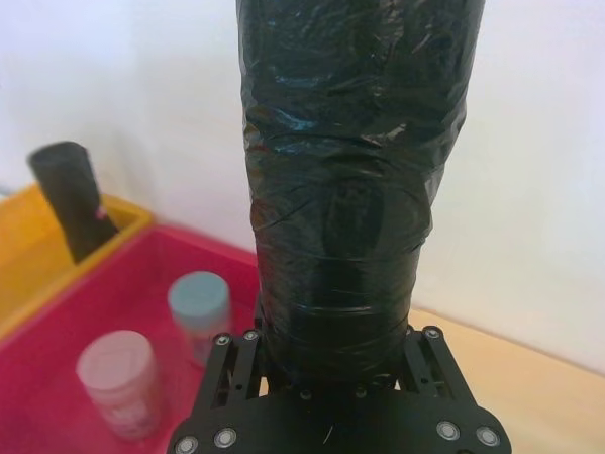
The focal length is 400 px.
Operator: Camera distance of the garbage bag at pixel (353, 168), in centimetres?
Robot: ~8.8 cm.
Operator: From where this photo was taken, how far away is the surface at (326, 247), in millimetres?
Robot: ~98 mm.
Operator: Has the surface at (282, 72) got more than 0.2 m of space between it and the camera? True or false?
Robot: False.
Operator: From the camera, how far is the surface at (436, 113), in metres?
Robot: ~0.086 m.
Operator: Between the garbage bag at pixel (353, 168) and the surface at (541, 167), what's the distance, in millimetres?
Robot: ~202 mm.
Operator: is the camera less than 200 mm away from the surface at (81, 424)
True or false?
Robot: False.
